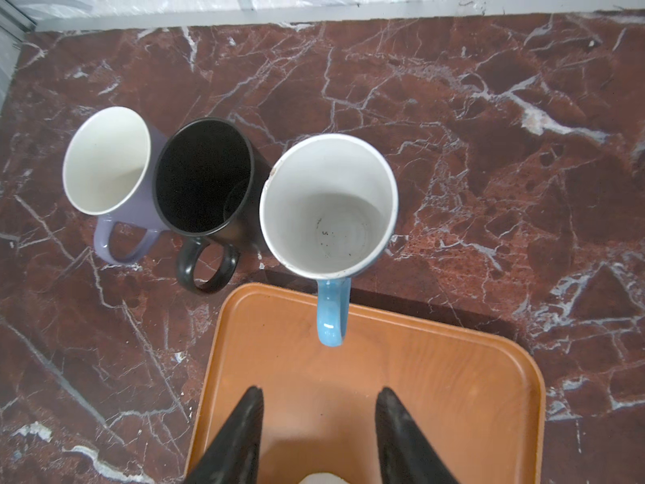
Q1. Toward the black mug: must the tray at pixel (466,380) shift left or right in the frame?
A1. Left.

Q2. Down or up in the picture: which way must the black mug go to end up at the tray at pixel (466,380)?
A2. Down.

